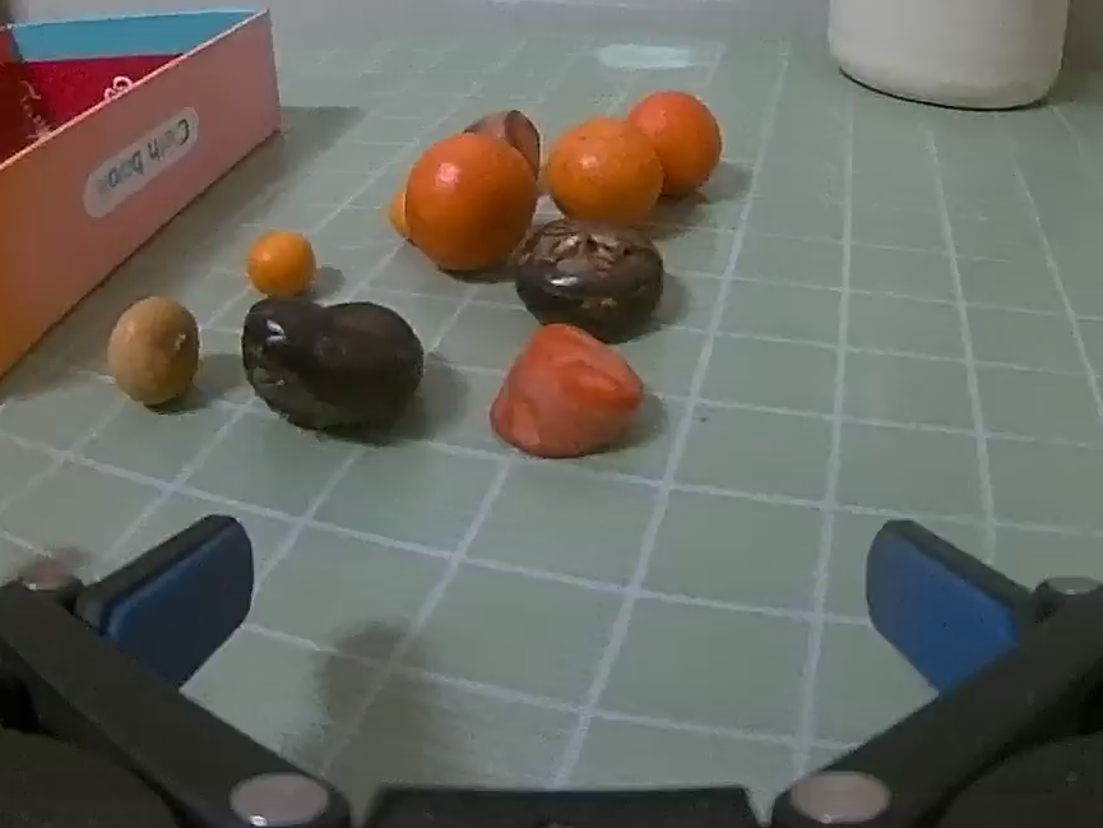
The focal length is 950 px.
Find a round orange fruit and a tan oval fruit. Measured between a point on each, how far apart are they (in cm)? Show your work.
Round orange fruit: at (603, 170), depth ≈ 30.3 cm
Tan oval fruit: at (151, 354), depth ≈ 22.8 cm
Offset across the image ≈ 13.1 cm
Depth offset = 30.3 - 22.8 = 7.5 cm
Distance = √(offset across the image² + depth offset²) = √(13.1² + 7.5²) = 15.1 cm
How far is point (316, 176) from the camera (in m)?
0.38
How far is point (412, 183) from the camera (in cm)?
28.8
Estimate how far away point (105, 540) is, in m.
0.19
